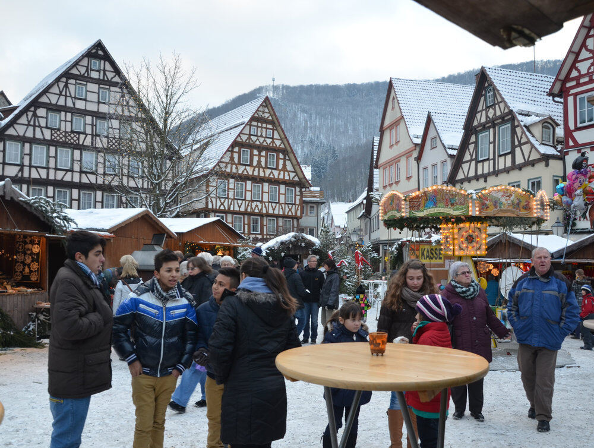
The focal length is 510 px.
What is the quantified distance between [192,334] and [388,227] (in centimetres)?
1375

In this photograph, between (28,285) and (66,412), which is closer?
(66,412)

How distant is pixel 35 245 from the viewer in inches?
482

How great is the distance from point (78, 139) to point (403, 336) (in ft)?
99.4

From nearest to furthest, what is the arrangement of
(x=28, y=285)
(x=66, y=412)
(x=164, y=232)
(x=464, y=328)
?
(x=66, y=412) < (x=464, y=328) < (x=28, y=285) < (x=164, y=232)

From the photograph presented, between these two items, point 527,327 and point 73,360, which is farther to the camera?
point 527,327

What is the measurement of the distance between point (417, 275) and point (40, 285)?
1065cm

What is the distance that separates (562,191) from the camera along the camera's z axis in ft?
53.6

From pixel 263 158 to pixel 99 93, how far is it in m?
12.9

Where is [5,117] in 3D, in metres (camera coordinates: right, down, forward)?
(-17.33, -6.29, 30.50)

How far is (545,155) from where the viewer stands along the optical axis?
70.7 feet

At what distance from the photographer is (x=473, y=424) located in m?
5.75

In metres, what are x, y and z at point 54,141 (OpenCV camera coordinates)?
(-14.22, -4.87, 30.19)

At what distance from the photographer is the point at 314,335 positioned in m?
11.1

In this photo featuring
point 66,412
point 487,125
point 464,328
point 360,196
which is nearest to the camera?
point 66,412

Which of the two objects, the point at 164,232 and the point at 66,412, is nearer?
the point at 66,412

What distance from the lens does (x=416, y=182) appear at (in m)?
33.2

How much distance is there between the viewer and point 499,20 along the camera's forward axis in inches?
71.7

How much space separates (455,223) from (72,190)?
957 inches

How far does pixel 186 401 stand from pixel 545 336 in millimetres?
4153

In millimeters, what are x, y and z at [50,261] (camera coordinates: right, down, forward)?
(-7774, 1188, 16188)

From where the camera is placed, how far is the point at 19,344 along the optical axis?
10.6 meters

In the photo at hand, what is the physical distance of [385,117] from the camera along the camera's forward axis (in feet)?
124
